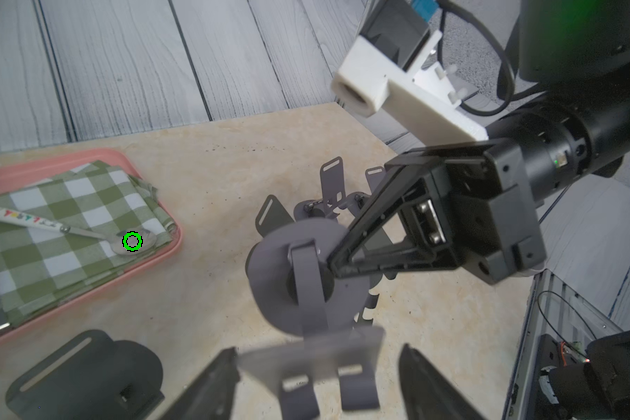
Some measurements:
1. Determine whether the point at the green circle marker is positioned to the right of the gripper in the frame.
nope
